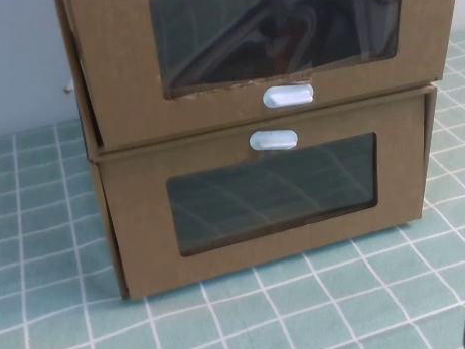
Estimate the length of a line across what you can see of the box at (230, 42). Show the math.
Real span ≈ 27.1 cm
Endpoints: (66, 42), (447, 42)
Apparent span = 447 − 66 = 381 px
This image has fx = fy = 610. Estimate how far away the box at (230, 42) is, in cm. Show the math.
Distance from the camera = focal length × real span / apparent span = 610 × 27.1 / 381 = 43.4 cm
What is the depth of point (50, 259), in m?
0.554
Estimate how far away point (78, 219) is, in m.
0.598
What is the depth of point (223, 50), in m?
0.409
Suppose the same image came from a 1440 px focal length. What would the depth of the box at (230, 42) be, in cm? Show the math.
Distance from the camera = focal length × real span / apparent span = 1440 × 27.1 / 381 = 102.4 cm
